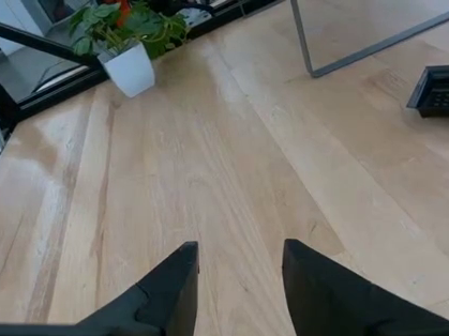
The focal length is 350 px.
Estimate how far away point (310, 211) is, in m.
0.262
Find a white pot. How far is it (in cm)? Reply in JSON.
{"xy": [130, 67], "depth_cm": 52.8}
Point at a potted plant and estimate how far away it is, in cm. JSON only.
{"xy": [130, 33], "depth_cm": 51.1}
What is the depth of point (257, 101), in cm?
40.8
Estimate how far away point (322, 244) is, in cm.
23.8
